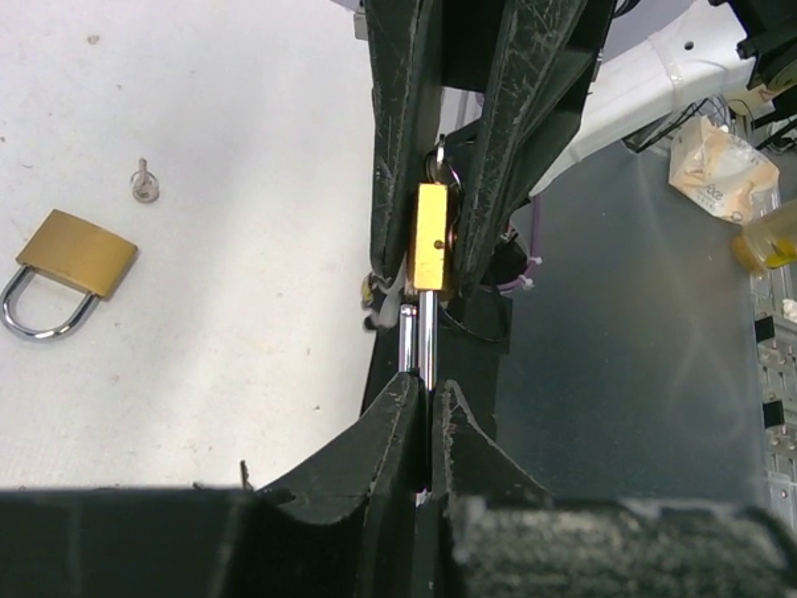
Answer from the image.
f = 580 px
**Question:** Actual length of the small brass padlock located at (77,254), please.
**Answer:** 9.7 cm

**Question:** For this image, determine the depth of the small brass padlock located at (77,254).
**Answer:** 43.5 cm

